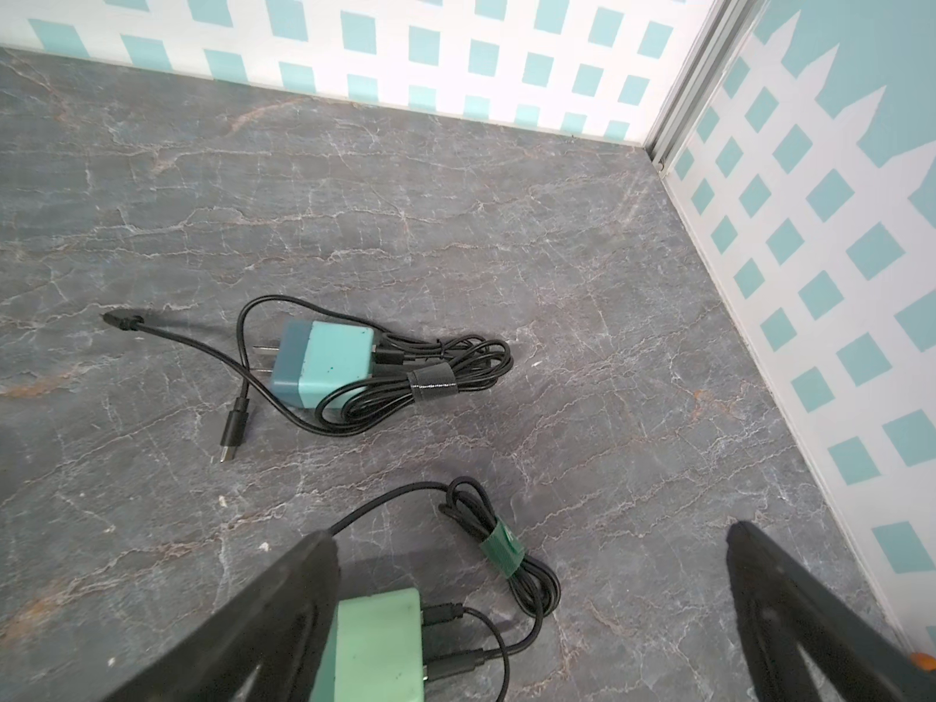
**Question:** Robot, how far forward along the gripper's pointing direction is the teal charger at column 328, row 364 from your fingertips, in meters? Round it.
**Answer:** Something like 0.12 meters.

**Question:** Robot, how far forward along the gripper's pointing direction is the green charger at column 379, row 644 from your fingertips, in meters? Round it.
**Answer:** Something like 0.03 meters.

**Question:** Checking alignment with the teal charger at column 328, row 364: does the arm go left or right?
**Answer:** left

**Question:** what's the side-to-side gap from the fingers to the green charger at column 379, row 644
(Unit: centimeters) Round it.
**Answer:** Close to 6 centimeters left.

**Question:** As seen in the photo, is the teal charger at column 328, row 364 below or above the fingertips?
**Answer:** In the photo, the teal charger at column 328, row 364 is above the fingertips.

